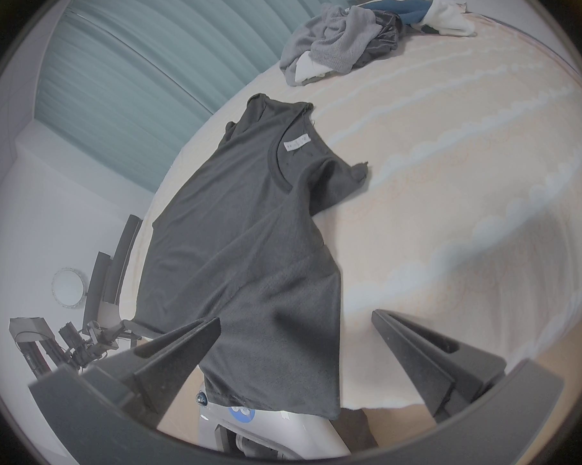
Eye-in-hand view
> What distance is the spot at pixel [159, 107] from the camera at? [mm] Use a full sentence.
In camera coordinates, the spot at pixel [159, 107] has a depth of 1101 millimetres.
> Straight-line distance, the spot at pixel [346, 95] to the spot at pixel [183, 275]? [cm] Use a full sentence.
In the real scene, the spot at pixel [346, 95] and the spot at pixel [183, 275] are separated by 35.7 centimetres, point to point.
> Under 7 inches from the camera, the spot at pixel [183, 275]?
Nope.
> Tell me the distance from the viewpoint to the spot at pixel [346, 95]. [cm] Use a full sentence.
Looking through the camera, the spot at pixel [346, 95] is about 18.7 centimetres away.
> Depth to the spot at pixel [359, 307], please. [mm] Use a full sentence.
From the lens, the spot at pixel [359, 307] is about 89 millimetres away.
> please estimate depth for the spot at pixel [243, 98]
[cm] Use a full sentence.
The estimated depth of the spot at pixel [243, 98] from the camera is 63.4 centimetres.
